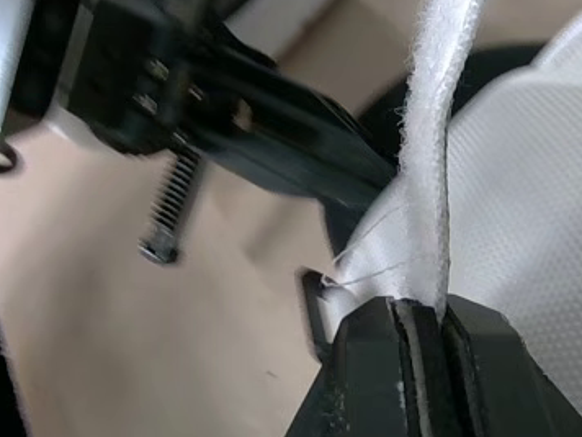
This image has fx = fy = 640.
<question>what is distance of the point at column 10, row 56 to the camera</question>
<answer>14.7 centimeters</answer>
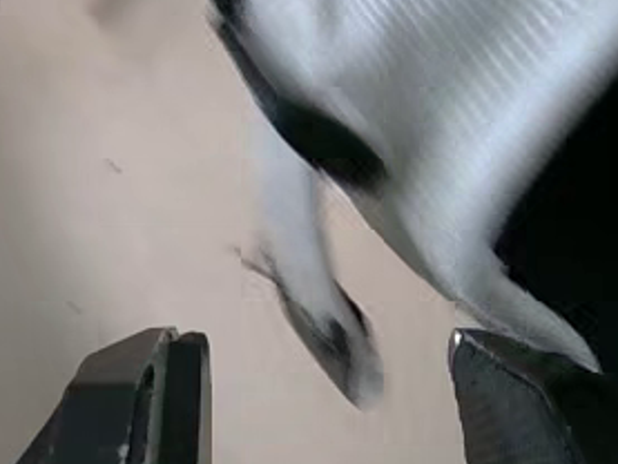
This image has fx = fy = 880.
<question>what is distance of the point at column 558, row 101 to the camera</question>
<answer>6.9 centimeters</answer>
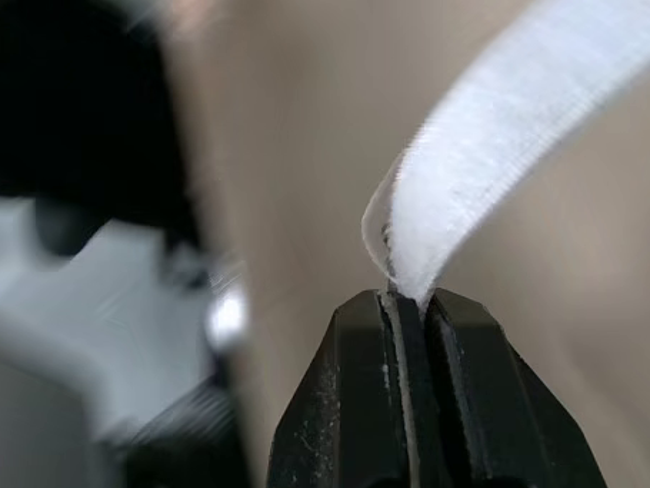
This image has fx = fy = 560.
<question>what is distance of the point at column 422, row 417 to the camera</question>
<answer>6.2 centimeters</answer>
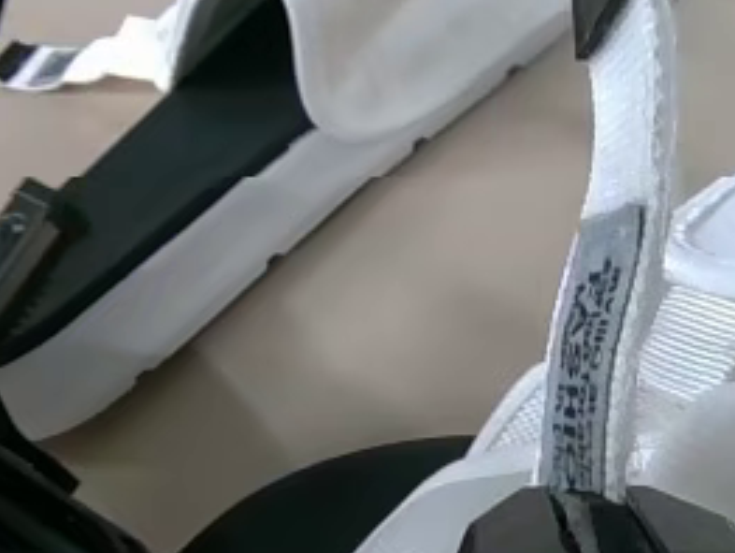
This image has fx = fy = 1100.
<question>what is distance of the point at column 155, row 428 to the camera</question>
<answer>27.6 centimeters</answer>
